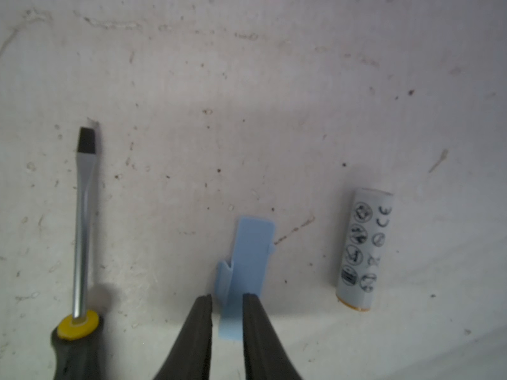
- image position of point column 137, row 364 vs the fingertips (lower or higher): lower
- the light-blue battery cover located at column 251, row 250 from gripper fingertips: 26mm
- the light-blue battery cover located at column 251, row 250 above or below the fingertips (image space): above
